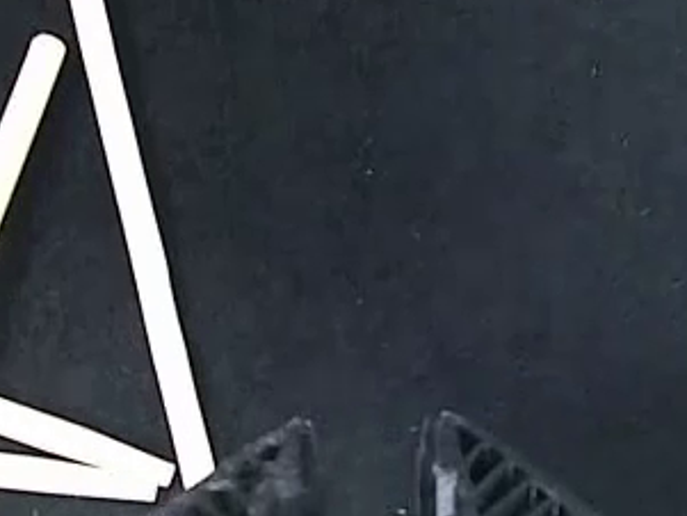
Looking through the camera, point (x=338, y=252) is about 19 cm away.
From where the picture was taken, point (x=220, y=156) is about 19 cm away.
Point (x=553, y=51) is at a depth of 21 cm.
